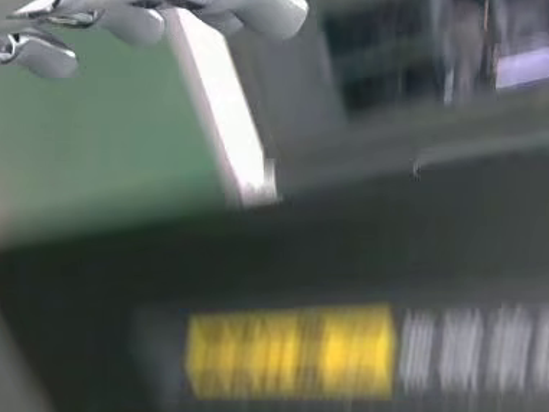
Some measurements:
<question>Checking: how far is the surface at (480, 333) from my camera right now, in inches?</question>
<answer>approximately 10.3 inches</answer>
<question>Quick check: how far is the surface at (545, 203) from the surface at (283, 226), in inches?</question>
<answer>approximately 3.6 inches</answer>
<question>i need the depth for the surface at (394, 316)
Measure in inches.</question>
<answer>approximately 10.5 inches</answer>
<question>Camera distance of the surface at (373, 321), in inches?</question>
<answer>approximately 10.7 inches</answer>
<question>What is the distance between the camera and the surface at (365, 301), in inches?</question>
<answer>approximately 10.5 inches</answer>
